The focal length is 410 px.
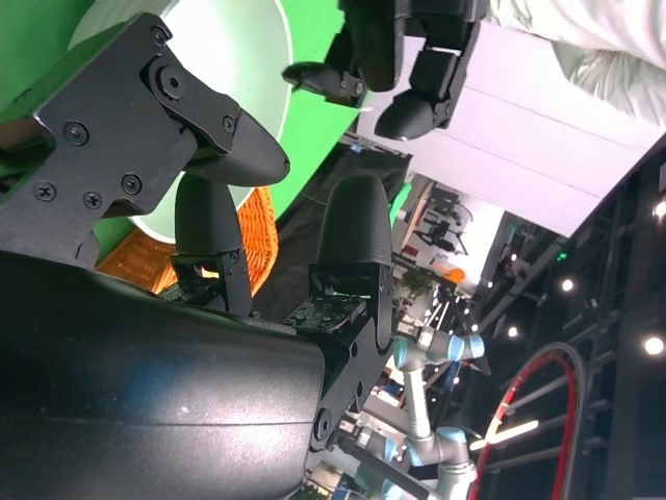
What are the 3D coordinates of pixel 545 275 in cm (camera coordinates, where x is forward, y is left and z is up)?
(577.8, -298.0, -37.8)

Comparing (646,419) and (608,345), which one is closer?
(646,419)

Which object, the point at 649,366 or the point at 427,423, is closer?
the point at 427,423

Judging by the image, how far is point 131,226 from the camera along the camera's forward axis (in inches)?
15.38

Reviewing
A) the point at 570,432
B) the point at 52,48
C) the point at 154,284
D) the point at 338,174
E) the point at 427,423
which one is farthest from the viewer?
the point at 570,432

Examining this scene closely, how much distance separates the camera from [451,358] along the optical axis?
1225 mm

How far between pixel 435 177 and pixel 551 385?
325.8 cm

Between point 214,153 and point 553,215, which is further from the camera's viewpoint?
point 553,215

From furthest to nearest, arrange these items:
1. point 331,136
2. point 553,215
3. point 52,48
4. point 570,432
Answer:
point 570,432 → point 553,215 → point 331,136 → point 52,48

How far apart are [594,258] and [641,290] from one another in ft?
4.353

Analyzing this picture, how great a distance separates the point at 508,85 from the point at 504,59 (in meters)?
0.151

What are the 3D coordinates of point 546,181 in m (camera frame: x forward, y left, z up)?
(2.634, -1.366, 0.443)

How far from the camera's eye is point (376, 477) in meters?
1.348

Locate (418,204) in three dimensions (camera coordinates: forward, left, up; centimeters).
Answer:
(355.7, -70.3, 39.2)

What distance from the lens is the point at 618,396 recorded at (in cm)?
343.5

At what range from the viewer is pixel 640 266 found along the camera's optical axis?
13.055 ft

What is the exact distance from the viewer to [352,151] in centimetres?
128.0

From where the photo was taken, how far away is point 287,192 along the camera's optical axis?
2.407 feet

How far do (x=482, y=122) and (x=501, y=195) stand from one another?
58.4 centimetres

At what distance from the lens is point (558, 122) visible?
91.75 inches

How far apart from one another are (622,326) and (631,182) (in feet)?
6.442

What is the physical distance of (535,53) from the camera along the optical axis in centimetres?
214.2

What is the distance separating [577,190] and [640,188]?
2.861 metres
